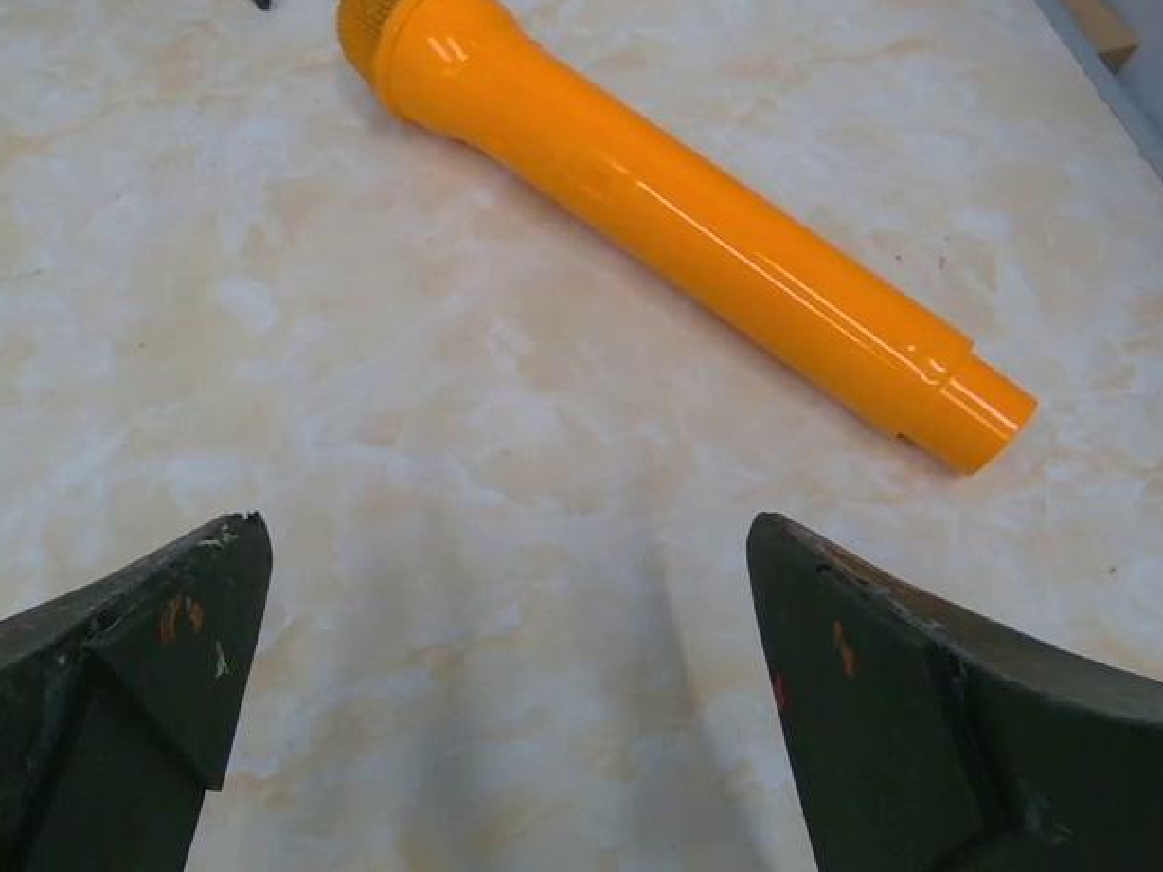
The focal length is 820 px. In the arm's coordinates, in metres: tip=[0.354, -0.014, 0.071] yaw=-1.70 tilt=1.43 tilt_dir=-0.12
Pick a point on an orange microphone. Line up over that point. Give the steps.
Orange microphone: at (444, 55)
Spot straight below the gripper: (513, 635)
Offset right in the image ≈ -0.020 m
Offset up in the image ≈ 0.159 m
Image right, in the arm's axes = (cos(yaw), sin(yaw)) = (cos(-1.70), sin(-1.70)) = (-0.129, -0.992)
Image up, in the arm's axes = (-sin(yaw), cos(yaw)) = (0.992, -0.129)
Move = offset right × image right + offset up × image up = -0.020 × (-0.129, -0.992) + 0.159 × (0.992, -0.129) = (0.160, -0.001) m
New position = tip + move = (0.354, -0.014) + (0.160, -0.001) = (0.514, -0.015) m
Distance to move = √(0.160² + (-0.001)²) = 0.160 m
Lined up to begin with (within 0.02 m)? 0.160 ≥ 0.02, so no
